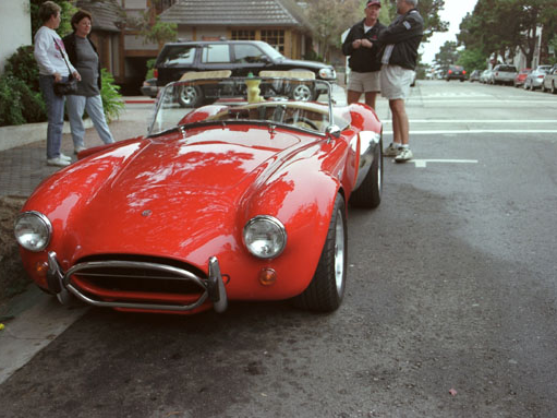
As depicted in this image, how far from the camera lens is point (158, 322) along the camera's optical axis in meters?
3.05

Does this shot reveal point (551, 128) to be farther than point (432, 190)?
Yes

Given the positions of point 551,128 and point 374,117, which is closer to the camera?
point 374,117

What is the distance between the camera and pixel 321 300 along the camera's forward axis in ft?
10.0

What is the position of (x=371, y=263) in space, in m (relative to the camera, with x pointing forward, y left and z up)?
(3.97, -0.62, -0.36)

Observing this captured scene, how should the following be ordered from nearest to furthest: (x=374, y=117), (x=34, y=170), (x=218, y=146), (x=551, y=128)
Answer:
(x=218, y=146)
(x=374, y=117)
(x=34, y=170)
(x=551, y=128)

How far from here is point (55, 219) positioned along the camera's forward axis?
297 centimetres

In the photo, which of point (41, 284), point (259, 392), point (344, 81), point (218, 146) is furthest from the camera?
point (344, 81)

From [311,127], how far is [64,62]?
3828 mm

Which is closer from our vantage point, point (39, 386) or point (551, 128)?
point (39, 386)

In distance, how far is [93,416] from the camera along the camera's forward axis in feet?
7.33

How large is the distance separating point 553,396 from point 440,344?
0.56 meters

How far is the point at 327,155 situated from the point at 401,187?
2.87 m

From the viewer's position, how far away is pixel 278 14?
97.3 feet

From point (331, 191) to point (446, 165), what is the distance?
4.72 metres

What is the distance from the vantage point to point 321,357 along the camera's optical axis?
2706mm

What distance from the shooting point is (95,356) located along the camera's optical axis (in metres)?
2.71

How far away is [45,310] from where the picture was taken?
10.7 ft

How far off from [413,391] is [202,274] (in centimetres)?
102

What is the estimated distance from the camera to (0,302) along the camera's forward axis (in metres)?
3.31

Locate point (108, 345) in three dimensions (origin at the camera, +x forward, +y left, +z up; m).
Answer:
(2.82, 0.81, -0.65)

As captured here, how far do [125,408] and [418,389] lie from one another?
46.1 inches

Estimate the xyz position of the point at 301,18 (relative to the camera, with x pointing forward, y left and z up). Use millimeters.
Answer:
(34489, -1324, 11062)
